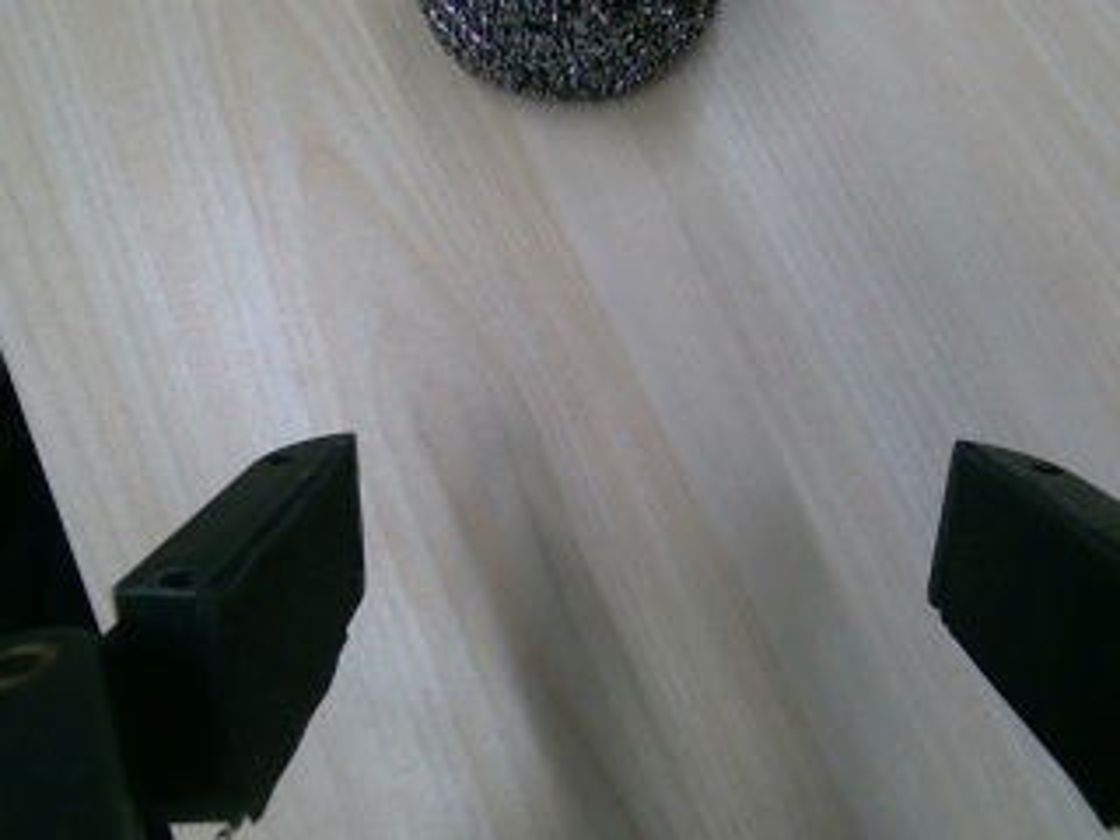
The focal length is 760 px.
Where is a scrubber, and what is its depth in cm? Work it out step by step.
Position in the image: (565, 40)
Edge pixels: (446, 50), (684, 50)
Size in pixels = 684 - 446 = 238 px
Real size: about 4.3 cm
Depth = focal length * real size / size in pixels = 760 * 4.3 / 238 = 13.7 cm
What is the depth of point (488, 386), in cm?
13.7
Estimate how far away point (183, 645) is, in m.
0.061
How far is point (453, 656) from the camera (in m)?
0.131
